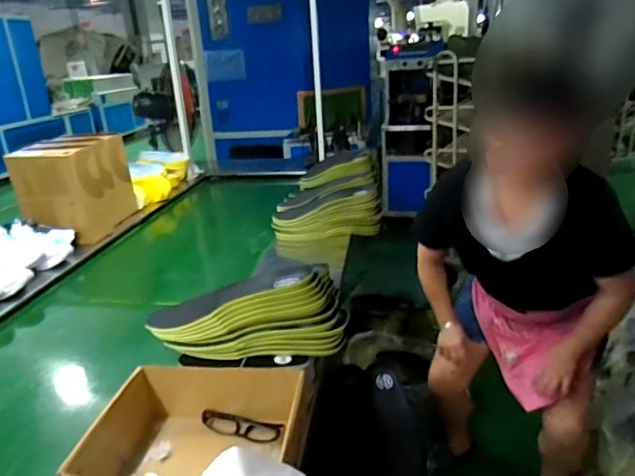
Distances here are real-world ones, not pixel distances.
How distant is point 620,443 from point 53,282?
1507 millimetres

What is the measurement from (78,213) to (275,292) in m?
0.963

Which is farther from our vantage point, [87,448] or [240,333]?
[240,333]

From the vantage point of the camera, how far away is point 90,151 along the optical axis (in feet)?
4.744

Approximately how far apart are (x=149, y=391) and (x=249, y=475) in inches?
22.21

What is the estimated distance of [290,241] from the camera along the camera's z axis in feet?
4.721

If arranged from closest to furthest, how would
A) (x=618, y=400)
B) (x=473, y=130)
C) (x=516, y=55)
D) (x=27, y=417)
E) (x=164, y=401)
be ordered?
(x=164, y=401) < (x=27, y=417) < (x=618, y=400) < (x=516, y=55) < (x=473, y=130)

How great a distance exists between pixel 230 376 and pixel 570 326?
32.21 inches

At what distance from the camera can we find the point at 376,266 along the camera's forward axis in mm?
2697

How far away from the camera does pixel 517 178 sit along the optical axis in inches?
70.03

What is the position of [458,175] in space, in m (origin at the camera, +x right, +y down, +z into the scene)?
(0.309, -0.137, 1.075)

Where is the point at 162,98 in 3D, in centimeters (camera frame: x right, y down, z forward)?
(-74.4, -67.1, 232.4)

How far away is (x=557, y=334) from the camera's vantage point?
1170 mm

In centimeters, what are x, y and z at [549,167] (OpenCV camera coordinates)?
(79.9, -24.1, 169.5)

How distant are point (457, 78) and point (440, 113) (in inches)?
7.10

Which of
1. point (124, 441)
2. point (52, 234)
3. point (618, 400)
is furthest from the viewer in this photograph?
point (52, 234)

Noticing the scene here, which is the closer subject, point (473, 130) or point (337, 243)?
point (337, 243)

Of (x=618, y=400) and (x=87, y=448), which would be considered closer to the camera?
(x=87, y=448)

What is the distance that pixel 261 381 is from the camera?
738 millimetres

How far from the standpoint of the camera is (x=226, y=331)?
2.422ft

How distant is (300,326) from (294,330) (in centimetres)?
1.2

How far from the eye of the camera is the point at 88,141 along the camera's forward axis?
57.91 inches

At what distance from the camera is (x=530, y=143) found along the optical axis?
1.731 metres
